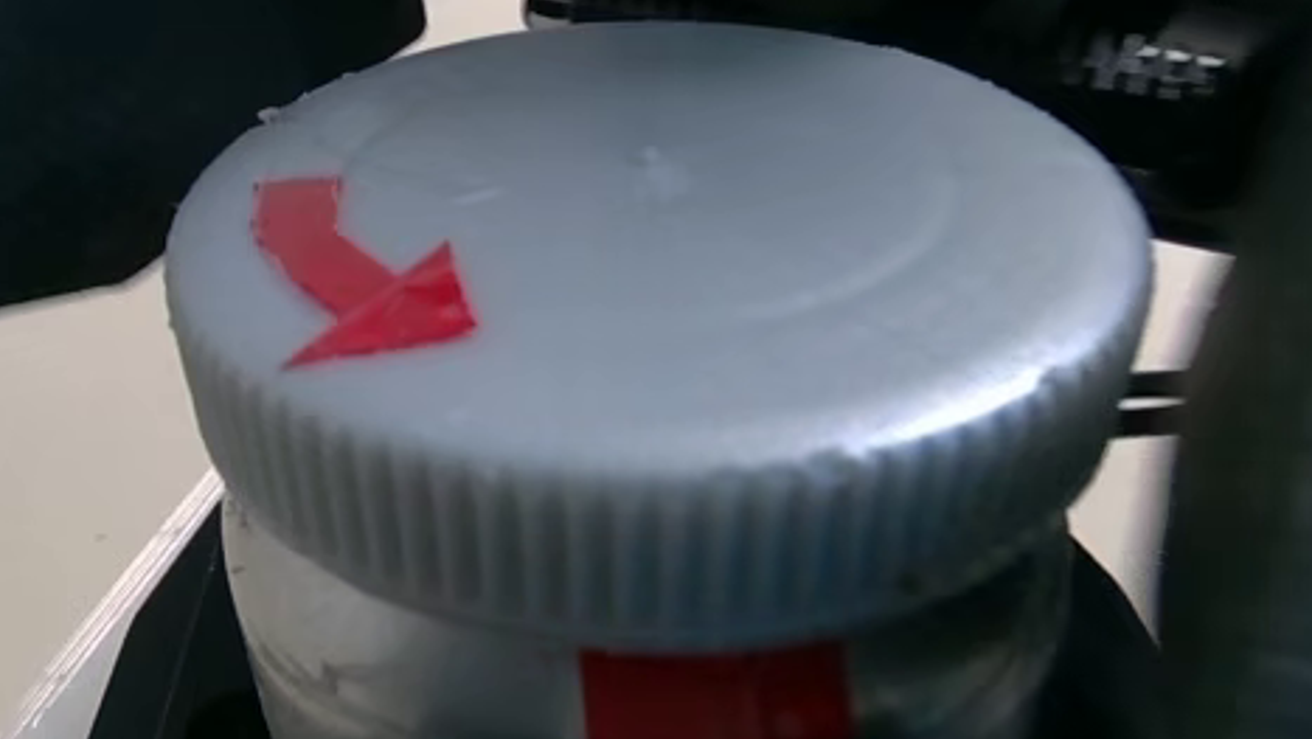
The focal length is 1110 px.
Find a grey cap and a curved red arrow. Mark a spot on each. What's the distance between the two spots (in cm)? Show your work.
Grey cap: at (608, 335), depth: about 5.9 cm
Curved red arrow: at (389, 313), depth: about 6.3 cm
Difference across the image: about 1.2 cm
Depth difference = 6.3 - 5.9 = 0.4 cm
Total distance = sqrt(difference across the image^2 + depth difference^2) = sqrt(1.2^2 + 0.4^2) = 1.3 cm
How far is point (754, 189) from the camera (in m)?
0.070
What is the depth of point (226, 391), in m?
0.062
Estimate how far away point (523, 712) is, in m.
0.062
